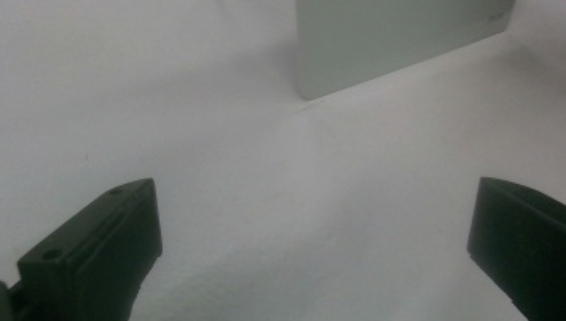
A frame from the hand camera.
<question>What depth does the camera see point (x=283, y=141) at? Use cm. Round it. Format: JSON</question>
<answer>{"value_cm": 18}</answer>
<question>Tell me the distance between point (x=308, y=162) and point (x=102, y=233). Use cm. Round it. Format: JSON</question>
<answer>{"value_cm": 12}</answer>
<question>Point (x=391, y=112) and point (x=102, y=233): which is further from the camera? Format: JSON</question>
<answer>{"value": "point (x=391, y=112)"}</answer>
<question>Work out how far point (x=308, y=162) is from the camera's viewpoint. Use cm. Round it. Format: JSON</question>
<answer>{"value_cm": 17}</answer>
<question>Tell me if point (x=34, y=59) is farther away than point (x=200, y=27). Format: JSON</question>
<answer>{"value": false}</answer>
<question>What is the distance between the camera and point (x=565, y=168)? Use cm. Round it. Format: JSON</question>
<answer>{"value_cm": 20}</answer>
